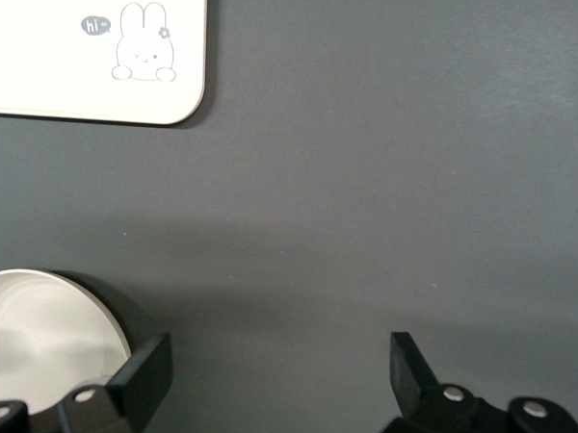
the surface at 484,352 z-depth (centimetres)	31.2
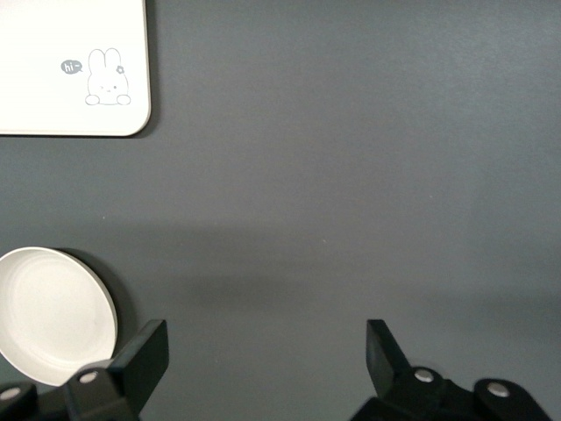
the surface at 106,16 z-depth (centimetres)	38.1
